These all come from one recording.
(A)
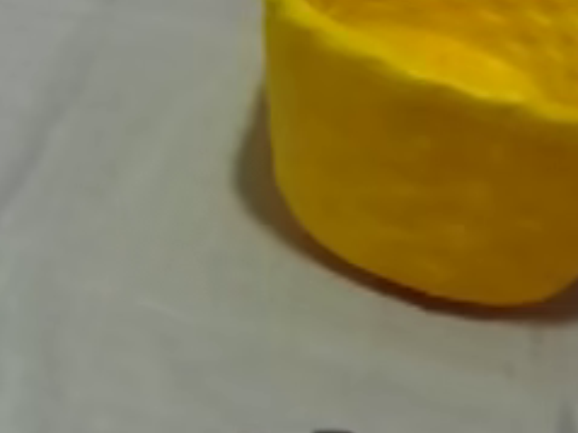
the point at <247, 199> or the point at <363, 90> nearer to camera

The point at <363, 90>

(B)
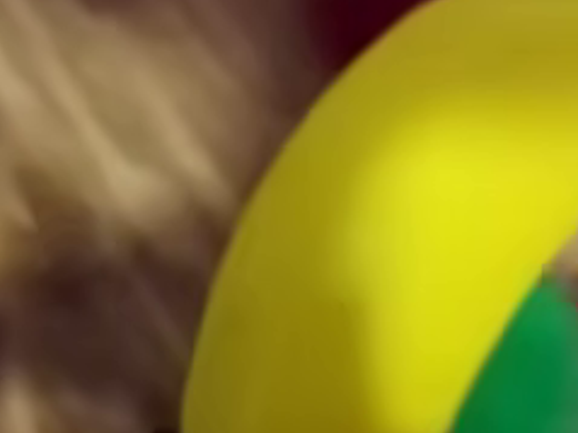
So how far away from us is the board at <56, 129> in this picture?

233 millimeters

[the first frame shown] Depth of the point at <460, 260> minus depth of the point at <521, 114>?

55 millimeters

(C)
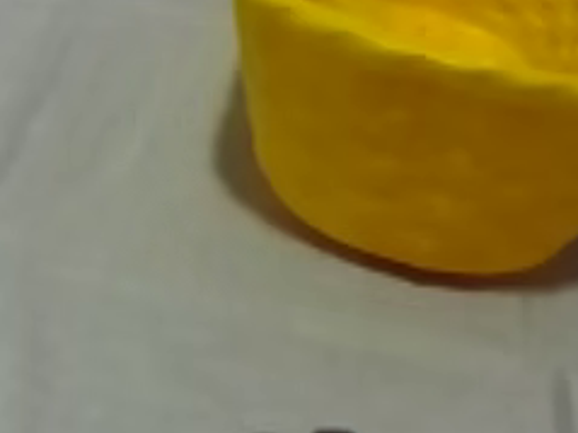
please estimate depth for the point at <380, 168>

321 millimeters

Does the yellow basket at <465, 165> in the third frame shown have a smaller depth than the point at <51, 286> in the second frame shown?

No

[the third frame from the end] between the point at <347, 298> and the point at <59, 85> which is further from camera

The point at <59, 85>

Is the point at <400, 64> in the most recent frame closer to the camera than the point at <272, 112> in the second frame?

No

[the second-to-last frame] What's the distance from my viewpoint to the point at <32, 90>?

232 millimeters

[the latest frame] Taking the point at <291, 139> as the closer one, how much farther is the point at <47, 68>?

83 millimeters

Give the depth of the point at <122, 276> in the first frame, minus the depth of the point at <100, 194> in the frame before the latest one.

108 millimeters

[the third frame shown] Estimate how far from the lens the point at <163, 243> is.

354 millimeters

